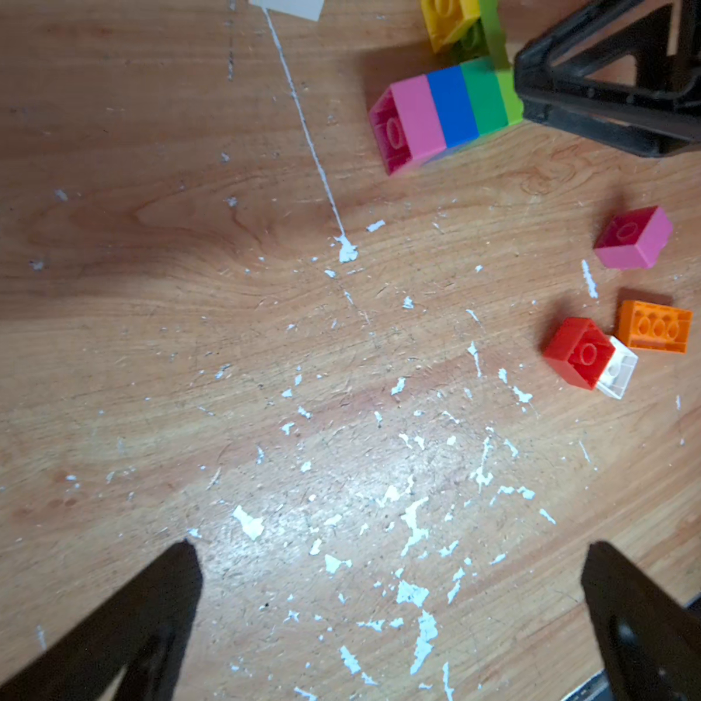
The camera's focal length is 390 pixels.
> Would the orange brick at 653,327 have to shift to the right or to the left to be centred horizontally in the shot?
left
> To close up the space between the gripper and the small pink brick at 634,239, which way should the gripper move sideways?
right
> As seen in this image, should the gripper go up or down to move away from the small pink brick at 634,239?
down
